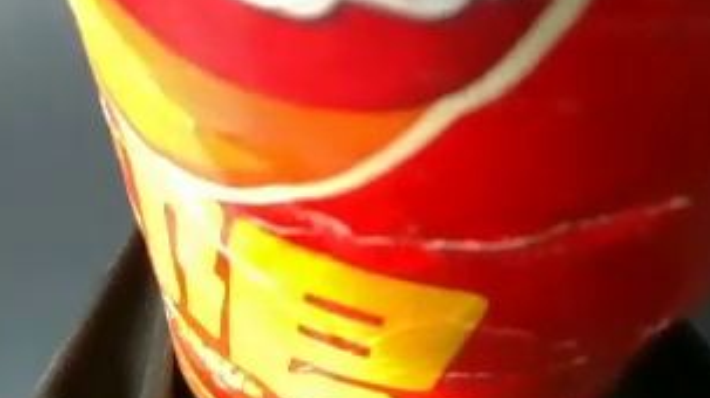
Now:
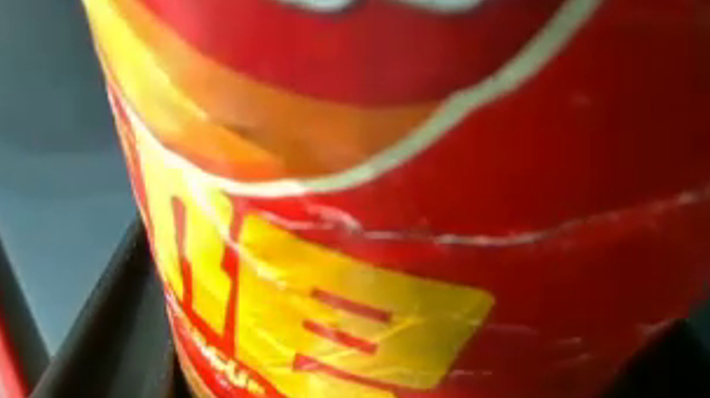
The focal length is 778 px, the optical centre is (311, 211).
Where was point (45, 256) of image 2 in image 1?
out of view
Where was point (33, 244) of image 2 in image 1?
out of view
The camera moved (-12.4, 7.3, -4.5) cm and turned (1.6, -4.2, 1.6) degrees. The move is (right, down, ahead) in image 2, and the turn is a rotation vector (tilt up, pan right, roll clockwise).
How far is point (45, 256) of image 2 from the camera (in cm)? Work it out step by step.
Match in image 1: out of view, so can't triangulate
Depth ~ 20.9 cm
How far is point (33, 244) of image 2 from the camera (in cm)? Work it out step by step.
Match in image 1: out of view, so can't triangulate
Depth ~ 21.1 cm
